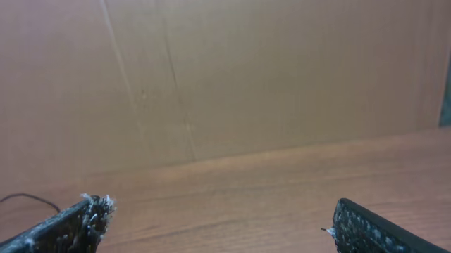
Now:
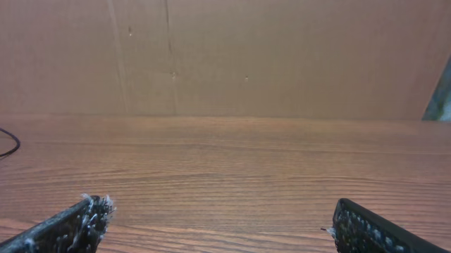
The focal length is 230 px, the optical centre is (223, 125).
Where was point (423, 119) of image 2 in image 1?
[439, 125]
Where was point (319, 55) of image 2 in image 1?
[319, 84]
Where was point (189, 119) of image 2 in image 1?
[208, 163]
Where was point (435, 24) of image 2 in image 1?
[424, 38]
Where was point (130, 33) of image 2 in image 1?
[143, 95]
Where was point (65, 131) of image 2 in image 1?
[97, 193]
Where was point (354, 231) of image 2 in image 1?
on the gripper
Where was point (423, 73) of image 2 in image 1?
[426, 83]
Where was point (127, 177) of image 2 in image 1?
[159, 233]
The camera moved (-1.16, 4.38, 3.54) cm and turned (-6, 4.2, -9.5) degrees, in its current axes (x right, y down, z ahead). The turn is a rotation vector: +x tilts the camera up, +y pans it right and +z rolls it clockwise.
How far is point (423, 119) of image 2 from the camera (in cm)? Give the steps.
In image 1: (439, 125)
Lens distortion: small
With the camera's turn undone = (439, 125) rotated by (6, -4.2, 9.5) degrees = (408, 134)
Shift in x = 408 − 423 = -15 px
Pixels from centre = 408 − 223 = 185 px
Depth = (focal length × move right − pixels from centre × move ahead) / shift = (230 × (-1.16) − 185 × 3.54) / (-15) = (-266.8 − 654.9) / (-15) = -921.7 / (-15) = 61.4 cm
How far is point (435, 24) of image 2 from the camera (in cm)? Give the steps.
In image 1: (424, 38)
Lens distortion: small
With the camera's turn undone = (424, 38) rotated by (6, -4.2, 9.5) degrees = (416, 49)
Shift in y = 49 − 24 = 25 px
Pixels from centre = 49 − 125 = -76 px
Depth = (focal length × move down − pixels from centre × move ahead) / shift = (230 × 4.38 − (-76) × 3.54) / 25 = (1007.4 − (-269.04)) / 25 = 1276.44 / 25 = 51.1 cm
